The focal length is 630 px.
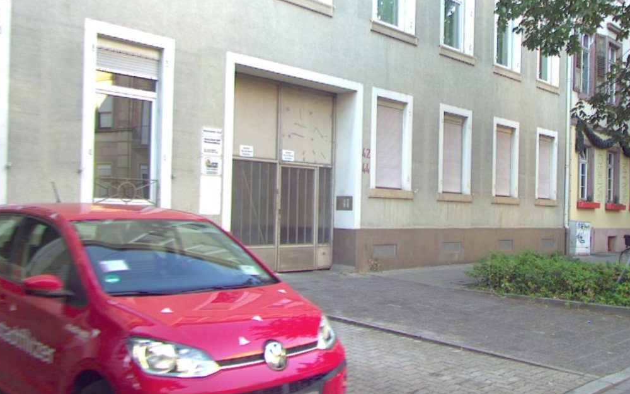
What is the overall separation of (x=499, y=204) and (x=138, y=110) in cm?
984

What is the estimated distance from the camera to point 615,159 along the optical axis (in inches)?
911

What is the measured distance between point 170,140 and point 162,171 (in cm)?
51

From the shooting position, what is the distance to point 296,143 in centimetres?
1267

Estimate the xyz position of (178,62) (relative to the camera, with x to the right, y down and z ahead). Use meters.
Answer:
(-2.16, -2.08, 10.16)

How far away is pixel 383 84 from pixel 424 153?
2.02 meters

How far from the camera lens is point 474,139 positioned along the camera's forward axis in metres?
16.1

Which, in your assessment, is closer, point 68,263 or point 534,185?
point 68,263

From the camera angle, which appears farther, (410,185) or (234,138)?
(410,185)

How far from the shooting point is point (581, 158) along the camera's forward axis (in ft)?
67.4

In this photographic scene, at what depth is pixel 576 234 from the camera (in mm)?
19734

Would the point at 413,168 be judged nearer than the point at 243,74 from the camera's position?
No

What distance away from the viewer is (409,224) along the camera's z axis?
14.2m

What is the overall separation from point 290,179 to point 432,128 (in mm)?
3579

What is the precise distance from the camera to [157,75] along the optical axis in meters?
10.1

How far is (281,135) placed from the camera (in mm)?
12387

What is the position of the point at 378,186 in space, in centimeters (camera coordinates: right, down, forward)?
(140, -22, 1343)

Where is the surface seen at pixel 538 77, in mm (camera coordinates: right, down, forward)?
(6710, -3436, 18417)

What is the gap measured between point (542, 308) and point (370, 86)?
234 inches

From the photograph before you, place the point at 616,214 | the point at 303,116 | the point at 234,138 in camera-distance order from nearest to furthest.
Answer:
the point at 234,138, the point at 303,116, the point at 616,214

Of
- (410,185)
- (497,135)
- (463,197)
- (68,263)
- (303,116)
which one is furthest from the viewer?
(497,135)

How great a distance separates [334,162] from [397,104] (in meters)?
2.06

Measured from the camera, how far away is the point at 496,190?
1680 centimetres
